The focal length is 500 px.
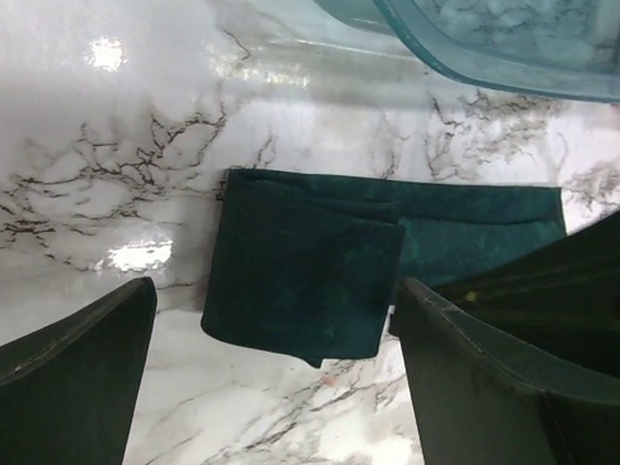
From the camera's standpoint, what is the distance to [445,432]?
103 mm

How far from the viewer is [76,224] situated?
0.169 meters

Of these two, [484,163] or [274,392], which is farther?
[484,163]

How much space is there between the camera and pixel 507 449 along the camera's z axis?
0.073 meters

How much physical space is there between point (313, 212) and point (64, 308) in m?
0.095

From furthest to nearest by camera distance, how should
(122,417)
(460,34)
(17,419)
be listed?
1. (460,34)
2. (122,417)
3. (17,419)

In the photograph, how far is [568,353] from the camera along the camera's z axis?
0.156 metres

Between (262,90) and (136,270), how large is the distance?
88mm

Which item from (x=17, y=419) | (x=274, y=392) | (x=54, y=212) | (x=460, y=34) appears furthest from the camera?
(x=460, y=34)

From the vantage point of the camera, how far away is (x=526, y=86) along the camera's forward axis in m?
0.173

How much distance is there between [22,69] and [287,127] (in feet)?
0.340

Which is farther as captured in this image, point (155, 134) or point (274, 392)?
point (274, 392)

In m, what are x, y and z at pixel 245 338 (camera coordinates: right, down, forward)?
(-0.024, 0.039, 0.184)

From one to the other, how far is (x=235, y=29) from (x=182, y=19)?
0.072ft

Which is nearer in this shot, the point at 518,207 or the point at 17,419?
the point at 17,419

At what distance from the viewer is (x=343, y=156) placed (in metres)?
0.238

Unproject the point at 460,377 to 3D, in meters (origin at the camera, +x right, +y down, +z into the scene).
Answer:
(0.028, 0.027, 0.093)

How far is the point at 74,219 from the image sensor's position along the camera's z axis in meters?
0.168

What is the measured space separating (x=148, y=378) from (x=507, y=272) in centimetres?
14.3

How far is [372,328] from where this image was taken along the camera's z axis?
7.84 inches

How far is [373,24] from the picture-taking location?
231 mm

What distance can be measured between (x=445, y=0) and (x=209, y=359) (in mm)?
214

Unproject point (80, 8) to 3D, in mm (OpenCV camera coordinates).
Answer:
(-74, -72, 154)
